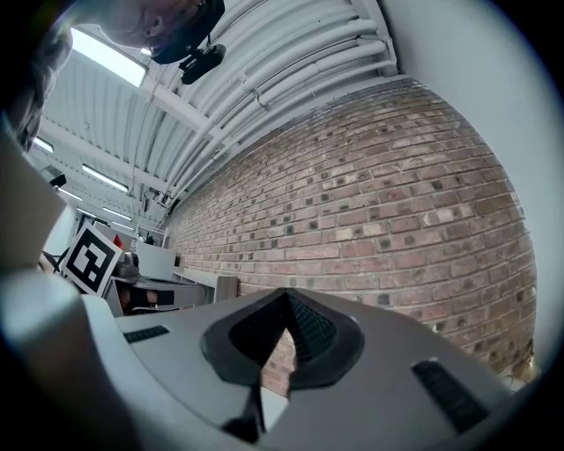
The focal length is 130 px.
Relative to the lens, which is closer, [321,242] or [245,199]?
[321,242]

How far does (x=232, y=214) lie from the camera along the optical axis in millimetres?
941

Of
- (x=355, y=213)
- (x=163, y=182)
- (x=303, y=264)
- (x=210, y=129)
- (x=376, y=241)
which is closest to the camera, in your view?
(x=376, y=241)

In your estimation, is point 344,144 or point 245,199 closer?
point 344,144

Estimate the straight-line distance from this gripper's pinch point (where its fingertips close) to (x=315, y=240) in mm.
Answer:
439

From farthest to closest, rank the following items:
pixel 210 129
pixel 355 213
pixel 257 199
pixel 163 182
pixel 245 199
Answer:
pixel 163 182 → pixel 210 129 → pixel 245 199 → pixel 257 199 → pixel 355 213

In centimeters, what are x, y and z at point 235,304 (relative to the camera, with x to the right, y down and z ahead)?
(-3.2, 5.3, 7.6)

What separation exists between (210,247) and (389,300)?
114.3 centimetres

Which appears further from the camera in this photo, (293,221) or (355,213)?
(293,221)

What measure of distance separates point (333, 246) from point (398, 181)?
1.183 feet

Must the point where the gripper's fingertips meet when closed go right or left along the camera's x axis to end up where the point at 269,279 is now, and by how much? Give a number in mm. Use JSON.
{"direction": "left", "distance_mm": 67}

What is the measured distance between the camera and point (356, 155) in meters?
0.538

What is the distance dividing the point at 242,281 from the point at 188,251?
39.97 inches

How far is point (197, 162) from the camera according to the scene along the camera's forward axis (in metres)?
1.302

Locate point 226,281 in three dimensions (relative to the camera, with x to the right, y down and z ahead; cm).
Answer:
(-29.8, 29.6, 62.0)

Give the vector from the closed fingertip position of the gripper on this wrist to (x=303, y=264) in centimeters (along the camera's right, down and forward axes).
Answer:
(8.1, 11.2, 41.4)

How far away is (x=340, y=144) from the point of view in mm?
607

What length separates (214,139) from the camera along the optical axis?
1.075m

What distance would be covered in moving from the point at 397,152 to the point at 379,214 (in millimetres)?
306

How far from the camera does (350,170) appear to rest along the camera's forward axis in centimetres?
53.5

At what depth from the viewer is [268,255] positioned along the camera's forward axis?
2.082 feet

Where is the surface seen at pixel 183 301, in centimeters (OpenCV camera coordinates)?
(-13.7, 10.5, 13.9)

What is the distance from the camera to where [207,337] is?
1.65 inches

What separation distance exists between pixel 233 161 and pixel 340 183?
1.179 m

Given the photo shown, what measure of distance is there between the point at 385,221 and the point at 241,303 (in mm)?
500

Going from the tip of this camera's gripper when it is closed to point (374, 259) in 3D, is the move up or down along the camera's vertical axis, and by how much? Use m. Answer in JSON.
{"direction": "down", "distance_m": 0.065}

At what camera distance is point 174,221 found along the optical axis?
2.163m
